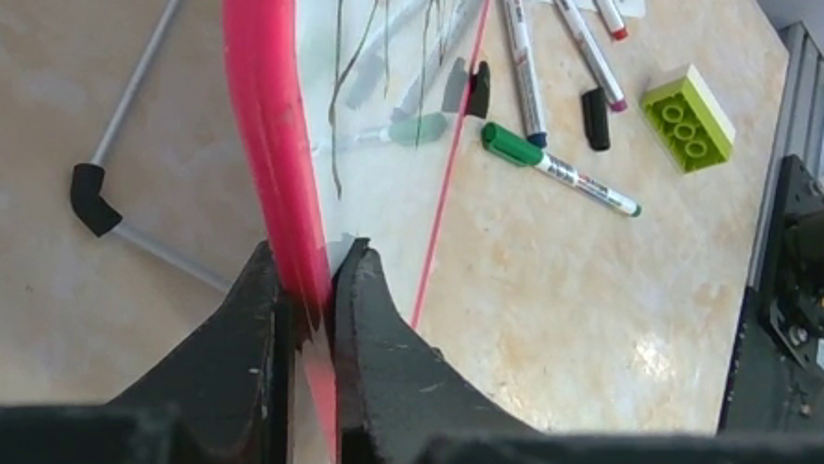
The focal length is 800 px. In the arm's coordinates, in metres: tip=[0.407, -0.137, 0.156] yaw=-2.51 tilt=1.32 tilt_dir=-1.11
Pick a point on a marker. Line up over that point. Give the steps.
Marker: pixel (502, 141)
Going straight down, the gripper lands at: (56, 367)
Error right in the image ≈ 0.226 m
Error up in the image ≈ 0.142 m
Image right, in the arm's axes = (cos(yaw), sin(yaw)) = (cos(-2.51), sin(-2.51)) = (-0.807, -0.590)
Image up, in the arm's axes = (-sin(yaw), cos(yaw)) = (0.590, -0.807)
Move = error right × image right + error up × image up = 0.226 × (-0.807, -0.590) + 0.142 × (0.590, -0.807) = (-0.099, -0.248) m
New position = tip + move = (0.407, -0.137) + (-0.099, -0.248) = (0.308, -0.385) m
Length of the move = √((-0.099)² + (-0.248)²) = 0.267 m
Lined up already (within 0.02 m)? 0.267 ≥ 0.02, so no
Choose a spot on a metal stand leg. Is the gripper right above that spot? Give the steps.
Metal stand leg: pixel (103, 219)
Going straight down, the gripper lands at: (56, 367)
Error right in the image ≈ 0.009 m
Error up in the image ≈ 0.051 m
Image right, in the arm's axes = (cos(yaw), sin(yaw)) = (cos(-2.51), sin(-2.51)) = (-0.807, -0.590)
Image up, in the arm's axes = (-sin(yaw), cos(yaw)) = (0.590, -0.807)
Move = error right × image right + error up × image up = 0.009 × (-0.807, -0.590) + 0.051 × (0.590, -0.807) = (0.023, -0.046) m
New position = tip + move = (0.407, -0.137) + (0.023, -0.046) = (0.430, -0.183) m
Length of the move = √(0.023² + (-0.046)²) = 0.051 m
Lined up (within 0.02 m)? 0.051 ≥ 0.02, so no
